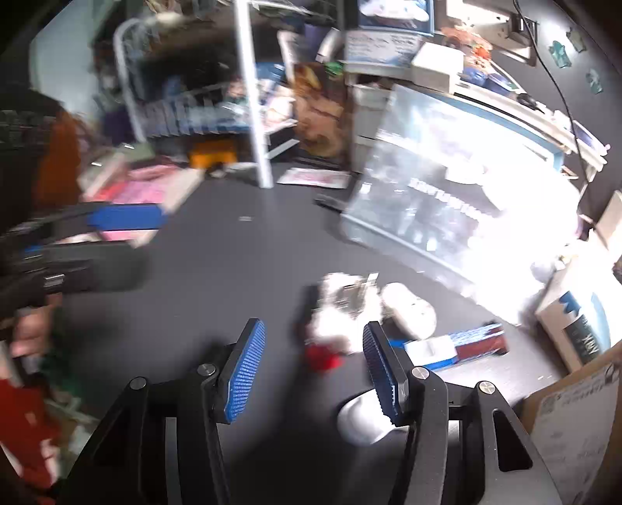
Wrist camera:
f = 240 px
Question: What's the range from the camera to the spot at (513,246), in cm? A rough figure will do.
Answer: The camera is 16 centimeters from the spot at (513,246).

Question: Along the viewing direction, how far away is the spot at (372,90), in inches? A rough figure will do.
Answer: Roughly 8 inches from the viewpoint.

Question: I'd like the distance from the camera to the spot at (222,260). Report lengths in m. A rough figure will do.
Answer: Somewhere near 0.21 meters.

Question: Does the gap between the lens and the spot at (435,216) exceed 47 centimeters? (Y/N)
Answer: N

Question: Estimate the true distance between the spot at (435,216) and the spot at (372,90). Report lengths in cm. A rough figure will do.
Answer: Close to 16 centimeters.

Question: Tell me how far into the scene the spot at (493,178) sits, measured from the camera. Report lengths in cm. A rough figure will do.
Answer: I'd estimate 16 centimeters.

